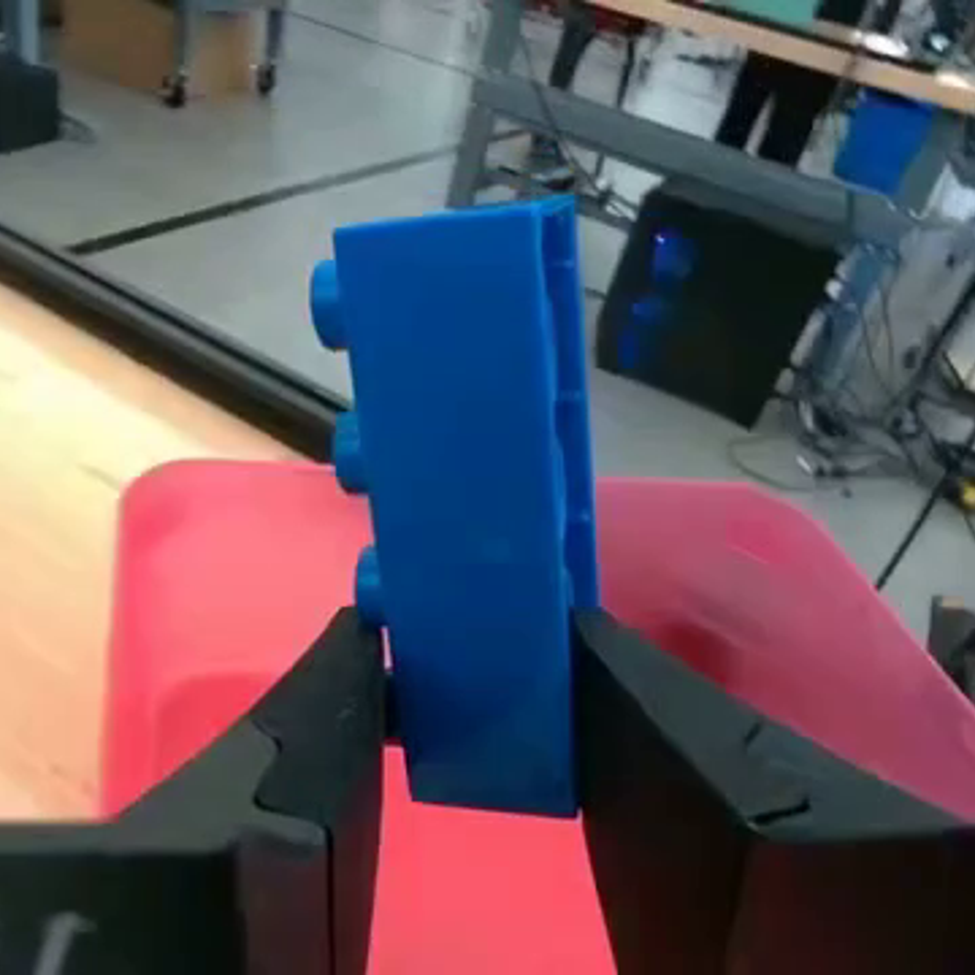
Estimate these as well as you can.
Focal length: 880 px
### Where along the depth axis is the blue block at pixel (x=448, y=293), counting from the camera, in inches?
About 3.2 in from the camera.

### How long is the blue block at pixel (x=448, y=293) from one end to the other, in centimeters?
My estimate is 6.2 cm.

